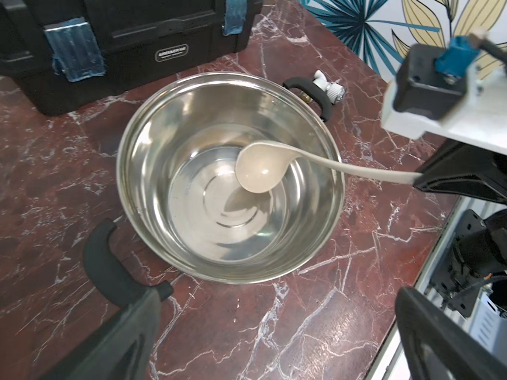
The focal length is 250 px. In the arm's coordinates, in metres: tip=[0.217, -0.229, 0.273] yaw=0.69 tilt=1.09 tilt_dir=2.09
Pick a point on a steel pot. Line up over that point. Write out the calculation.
Steel pot: at (130, 151)
Going straight down, the gripper lands at: (213, 325)
Error right in the image ≈ -0.117 m
Error up in the image ≈ 0.144 m
Image right, in the arm's axes = (cos(yaw), sin(yaw)) = (cos(0.69), sin(0.69)) = (0.771, 0.637)
Image up, in the arm's axes = (-sin(yaw), cos(yaw)) = (-0.637, 0.771)
Move = error right × image right + error up × image up = -0.117 × (0.771, 0.637) + 0.144 × (-0.637, 0.771) = (-0.182, 0.036) m
New position = tip + move = (0.217, -0.229) + (-0.182, 0.036) = (0.035, -0.193) m
Length of the move = √((-0.182)² + 0.036²) = 0.186 m
Lined up before moving (within 0.02 m)? 0.186 ≥ 0.02, so no
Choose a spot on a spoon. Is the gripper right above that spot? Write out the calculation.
Spoon: at (259, 169)
Going straight down, the gripper lands at: (213, 325)
Error right in the image ≈ 0.036 m
Error up in the image ≈ 0.180 m
Image right, in the arm's axes = (cos(yaw), sin(yaw)) = (cos(0.69), sin(0.69)) = (0.771, 0.637)
Image up, in the arm's axes = (-sin(yaw), cos(yaw)) = (-0.637, 0.771)
Move = error right × image right + error up × image up = 0.036 × (0.771, 0.637) + 0.180 × (-0.637, 0.771) = (-0.087, 0.162) m
New position = tip + move = (0.217, -0.229) + (-0.087, 0.162) = (0.130, -0.067) m
Length of the move = √((-0.087)² + 0.162²) = 0.184 m
Lined up (within 0.02 m)? 0.184 ≥ 0.02, so no
